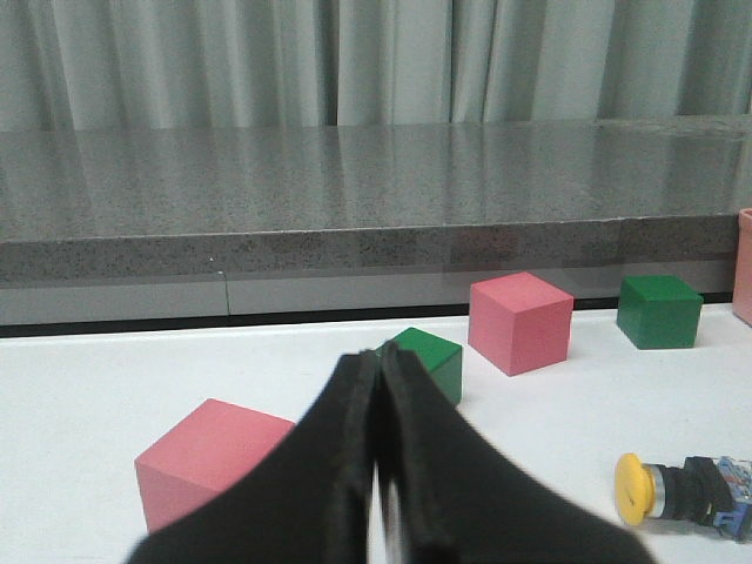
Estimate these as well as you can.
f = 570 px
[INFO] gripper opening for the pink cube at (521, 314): 83 mm.
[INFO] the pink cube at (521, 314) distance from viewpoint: 450 mm.
